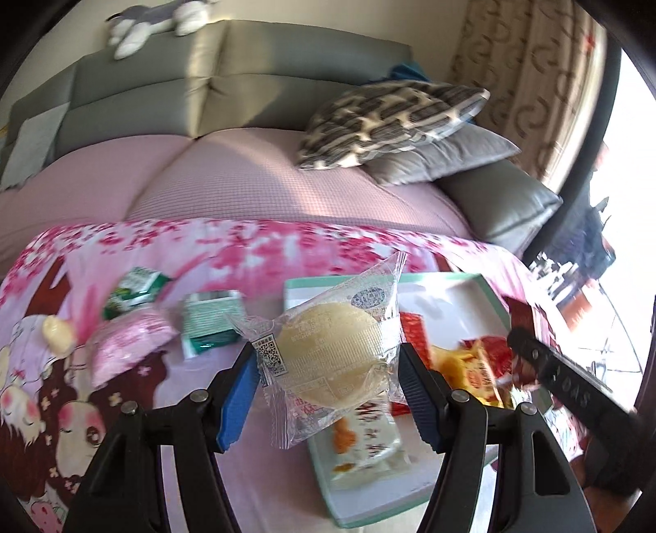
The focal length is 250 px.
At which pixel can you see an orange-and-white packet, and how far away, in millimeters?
(365, 443), 165 millimeters

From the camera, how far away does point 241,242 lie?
0.317m

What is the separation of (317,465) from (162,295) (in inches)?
9.08

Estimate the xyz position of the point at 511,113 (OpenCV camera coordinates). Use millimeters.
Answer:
(706, -646, 597)

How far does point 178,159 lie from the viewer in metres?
0.494

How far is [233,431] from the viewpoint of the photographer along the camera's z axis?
68 millimetres

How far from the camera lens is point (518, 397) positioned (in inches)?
7.98

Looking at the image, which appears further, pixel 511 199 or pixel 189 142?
pixel 189 142

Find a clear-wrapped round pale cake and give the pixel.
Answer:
[332,353]

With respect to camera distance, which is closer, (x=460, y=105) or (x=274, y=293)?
(x=274, y=293)

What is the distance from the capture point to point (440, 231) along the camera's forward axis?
0.475m

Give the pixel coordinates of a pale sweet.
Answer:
[60, 334]

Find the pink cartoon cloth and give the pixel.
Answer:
[83, 432]

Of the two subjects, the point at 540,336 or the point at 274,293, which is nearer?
the point at 540,336

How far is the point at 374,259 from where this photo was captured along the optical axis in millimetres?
342

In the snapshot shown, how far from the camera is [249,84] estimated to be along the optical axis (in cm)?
63.7

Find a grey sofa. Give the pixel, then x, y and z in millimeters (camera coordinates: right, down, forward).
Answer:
[164, 103], at (-576, -637, 581)

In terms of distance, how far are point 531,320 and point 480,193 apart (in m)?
0.481

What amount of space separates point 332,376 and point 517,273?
0.515 meters

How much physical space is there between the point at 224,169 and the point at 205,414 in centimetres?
48.7

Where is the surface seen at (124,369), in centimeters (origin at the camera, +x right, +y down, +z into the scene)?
(-18.3, 7.9, 16.3)

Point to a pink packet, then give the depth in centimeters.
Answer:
(127,349), 16.3 centimeters

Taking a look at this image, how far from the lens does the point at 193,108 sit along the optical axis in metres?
0.640
